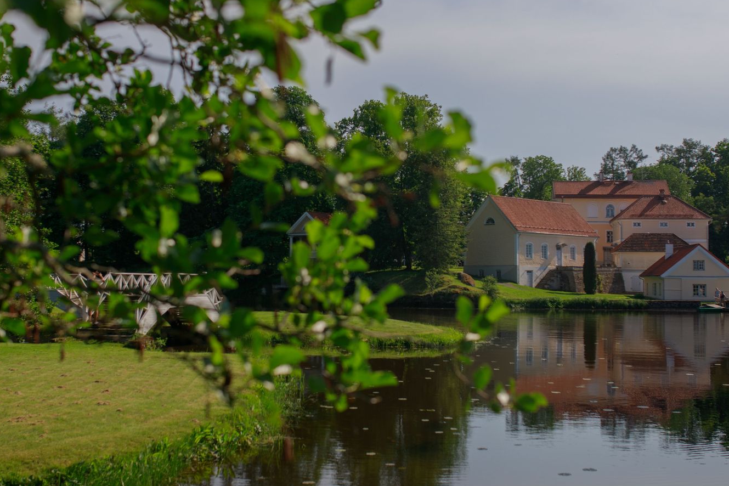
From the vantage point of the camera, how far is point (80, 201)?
8.22ft

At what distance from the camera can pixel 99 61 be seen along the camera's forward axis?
365cm

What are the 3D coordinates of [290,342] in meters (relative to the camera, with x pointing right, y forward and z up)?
(-0.25, 2.62, -0.34)

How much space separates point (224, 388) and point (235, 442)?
28.4 ft

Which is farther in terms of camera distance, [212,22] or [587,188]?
[587,188]

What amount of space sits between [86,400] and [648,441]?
885cm

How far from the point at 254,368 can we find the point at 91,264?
127 cm

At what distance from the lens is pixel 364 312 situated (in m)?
2.59

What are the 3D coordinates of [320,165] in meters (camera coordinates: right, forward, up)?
(-0.14, 2.42, 0.25)

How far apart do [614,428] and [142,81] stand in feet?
38.5

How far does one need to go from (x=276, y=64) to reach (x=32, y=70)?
1446 mm

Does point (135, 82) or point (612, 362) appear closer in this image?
point (135, 82)

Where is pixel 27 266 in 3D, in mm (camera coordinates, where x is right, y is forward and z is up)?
(-1412, 3166, -97)

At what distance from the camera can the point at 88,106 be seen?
13.2 ft

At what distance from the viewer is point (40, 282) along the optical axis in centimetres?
296

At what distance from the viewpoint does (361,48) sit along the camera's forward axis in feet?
6.52

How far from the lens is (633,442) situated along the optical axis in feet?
40.3

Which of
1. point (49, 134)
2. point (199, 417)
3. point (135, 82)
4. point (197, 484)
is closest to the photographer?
point (135, 82)

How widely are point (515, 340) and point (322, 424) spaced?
15.7 metres

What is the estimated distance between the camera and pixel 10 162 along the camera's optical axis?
19.4m

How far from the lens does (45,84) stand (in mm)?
2473

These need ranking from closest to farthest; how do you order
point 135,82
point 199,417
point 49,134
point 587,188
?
point 135,82
point 199,417
point 49,134
point 587,188

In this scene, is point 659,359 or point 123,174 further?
point 659,359
